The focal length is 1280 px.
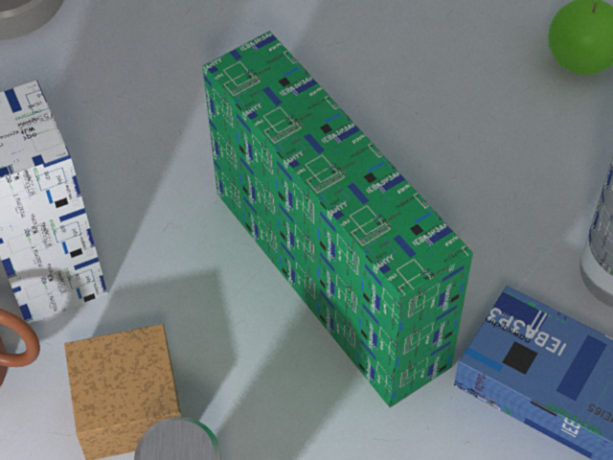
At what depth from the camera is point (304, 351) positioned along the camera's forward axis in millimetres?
974

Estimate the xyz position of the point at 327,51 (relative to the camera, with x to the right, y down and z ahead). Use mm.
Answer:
(18, -159, 1140)

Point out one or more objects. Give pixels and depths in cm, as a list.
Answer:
- box [336, 218]: 84.6 cm

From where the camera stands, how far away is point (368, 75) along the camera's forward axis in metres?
1.124

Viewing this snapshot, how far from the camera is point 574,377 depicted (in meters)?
0.917

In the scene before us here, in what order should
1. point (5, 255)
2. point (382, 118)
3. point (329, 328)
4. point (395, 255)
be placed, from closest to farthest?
1. point (395, 255)
2. point (5, 255)
3. point (329, 328)
4. point (382, 118)

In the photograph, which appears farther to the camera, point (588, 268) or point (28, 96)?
point (588, 268)

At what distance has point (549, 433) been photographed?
0.929 metres

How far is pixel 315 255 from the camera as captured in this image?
3.007 ft

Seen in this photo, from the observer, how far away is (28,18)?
113.6cm

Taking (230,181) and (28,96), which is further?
(230,181)

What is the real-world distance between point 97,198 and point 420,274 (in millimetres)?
342

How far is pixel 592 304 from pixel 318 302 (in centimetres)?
21.4

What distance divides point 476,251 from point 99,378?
316mm

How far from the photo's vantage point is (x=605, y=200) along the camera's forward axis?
92.2 centimetres

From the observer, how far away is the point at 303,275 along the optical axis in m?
0.965

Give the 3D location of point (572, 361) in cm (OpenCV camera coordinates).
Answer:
(19.1, 9.5, 92.4)

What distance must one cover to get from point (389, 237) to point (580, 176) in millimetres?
287
